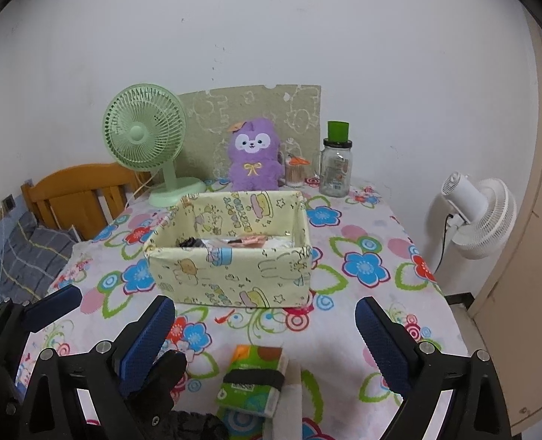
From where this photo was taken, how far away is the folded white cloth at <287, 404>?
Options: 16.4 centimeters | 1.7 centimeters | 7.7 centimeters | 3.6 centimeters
16.4 centimeters
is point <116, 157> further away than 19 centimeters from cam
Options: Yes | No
Yes
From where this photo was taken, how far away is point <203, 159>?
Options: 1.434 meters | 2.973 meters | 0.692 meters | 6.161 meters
0.692 meters
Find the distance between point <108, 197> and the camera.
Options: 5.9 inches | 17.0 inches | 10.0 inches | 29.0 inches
29.0 inches
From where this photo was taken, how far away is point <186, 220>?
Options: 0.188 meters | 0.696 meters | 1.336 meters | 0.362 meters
0.362 meters
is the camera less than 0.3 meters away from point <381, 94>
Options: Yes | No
No
